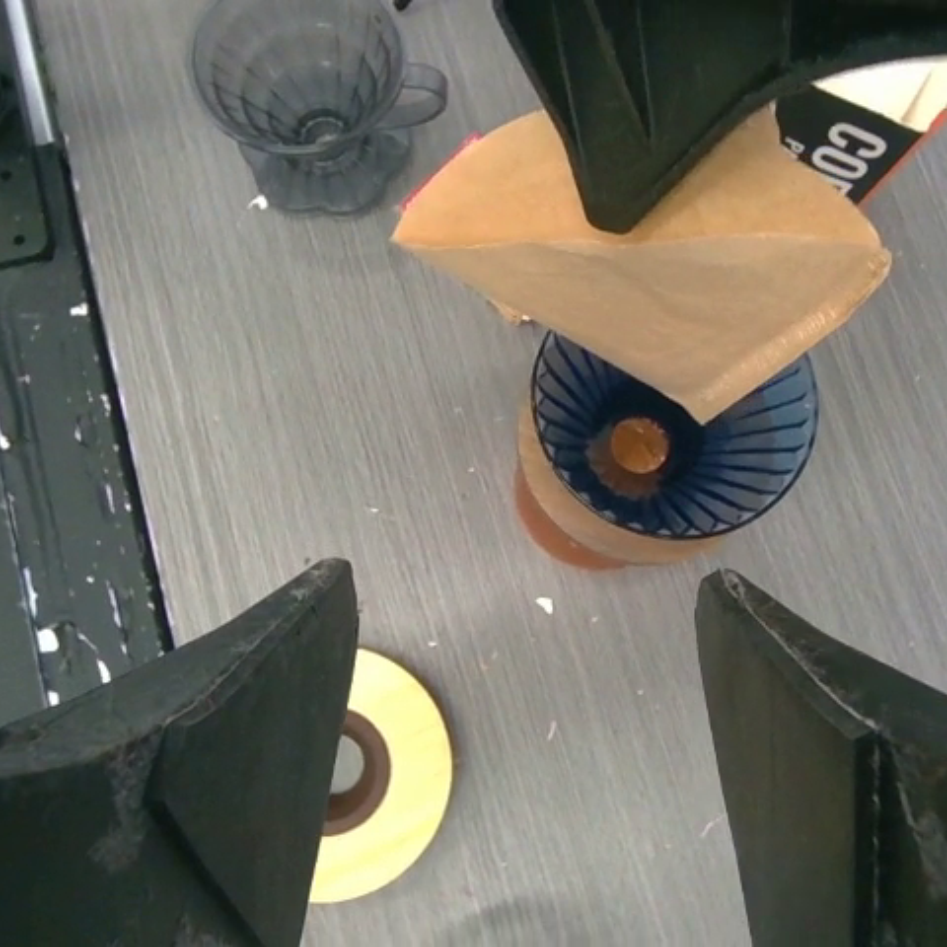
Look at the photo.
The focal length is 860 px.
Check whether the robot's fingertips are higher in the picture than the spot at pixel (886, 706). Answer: yes
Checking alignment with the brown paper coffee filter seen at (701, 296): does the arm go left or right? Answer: right
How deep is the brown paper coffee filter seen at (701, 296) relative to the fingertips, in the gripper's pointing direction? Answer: 3.7 in
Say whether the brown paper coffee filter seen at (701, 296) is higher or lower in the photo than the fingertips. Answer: higher
